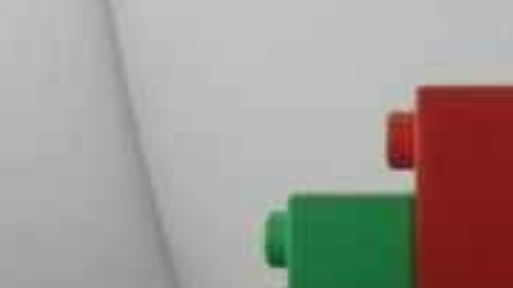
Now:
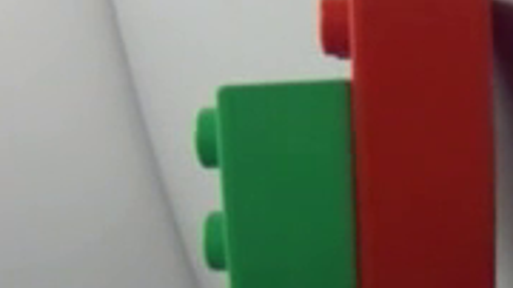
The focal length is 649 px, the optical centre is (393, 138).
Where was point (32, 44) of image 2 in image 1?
[29, 54]
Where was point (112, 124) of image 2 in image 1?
[106, 140]
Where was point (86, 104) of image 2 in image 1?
[81, 118]
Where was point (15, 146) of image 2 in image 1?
[6, 158]
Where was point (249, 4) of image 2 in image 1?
[289, 69]
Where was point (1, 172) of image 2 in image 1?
out of view
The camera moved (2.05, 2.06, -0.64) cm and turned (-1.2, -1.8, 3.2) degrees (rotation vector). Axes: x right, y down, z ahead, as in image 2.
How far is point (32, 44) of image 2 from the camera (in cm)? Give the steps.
Same point in image 1: (29, 54)
Lens distortion: too large to triangulate
Depth by eye: about 59.3 cm
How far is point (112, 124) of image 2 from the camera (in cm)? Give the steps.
Same point in image 1: (106, 140)
Lens distortion: too large to triangulate
Depth by eye: about 64.5 cm
